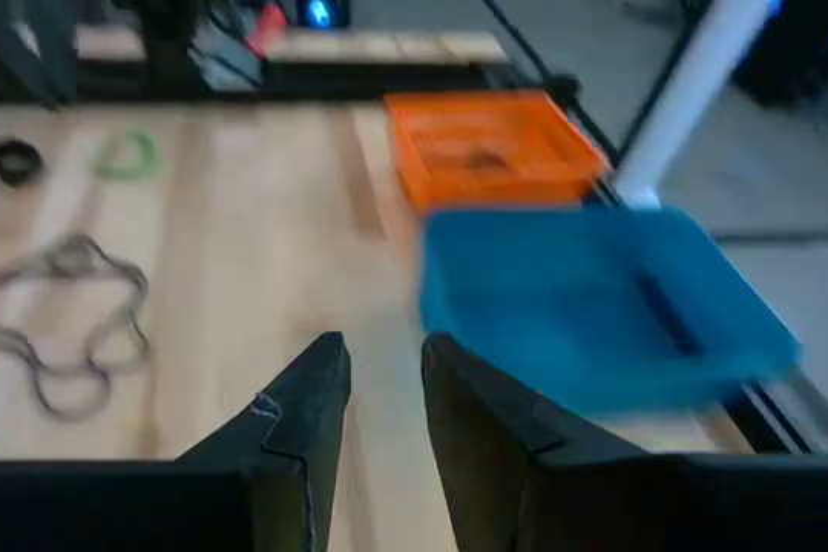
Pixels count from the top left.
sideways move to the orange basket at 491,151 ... 127 millimetres right
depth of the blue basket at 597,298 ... 358 millimetres
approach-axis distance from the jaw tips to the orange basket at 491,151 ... 382 millimetres
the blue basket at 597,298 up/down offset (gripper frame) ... 88 millimetres down
